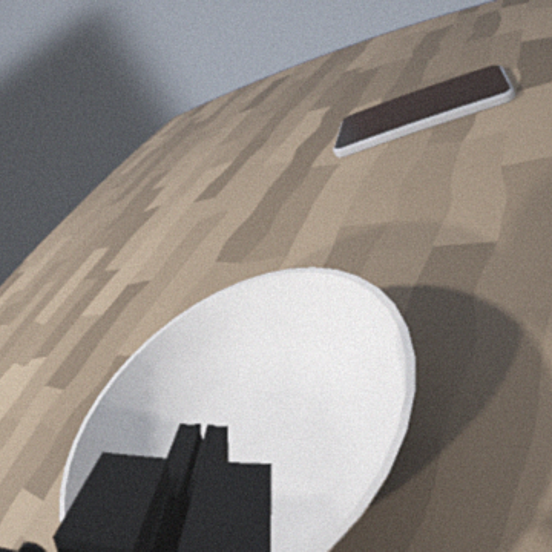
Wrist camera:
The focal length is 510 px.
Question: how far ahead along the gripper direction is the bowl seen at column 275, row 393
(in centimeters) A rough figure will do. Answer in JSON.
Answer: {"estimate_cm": 10}

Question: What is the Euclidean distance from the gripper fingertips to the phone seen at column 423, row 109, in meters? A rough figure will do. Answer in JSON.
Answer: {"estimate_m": 0.34}

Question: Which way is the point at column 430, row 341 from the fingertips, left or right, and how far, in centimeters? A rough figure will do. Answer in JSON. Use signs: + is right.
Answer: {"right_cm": 8}

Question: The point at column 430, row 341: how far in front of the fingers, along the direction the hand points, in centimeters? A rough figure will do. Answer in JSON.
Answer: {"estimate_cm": 9}

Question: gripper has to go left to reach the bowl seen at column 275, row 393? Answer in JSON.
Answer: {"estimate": false}

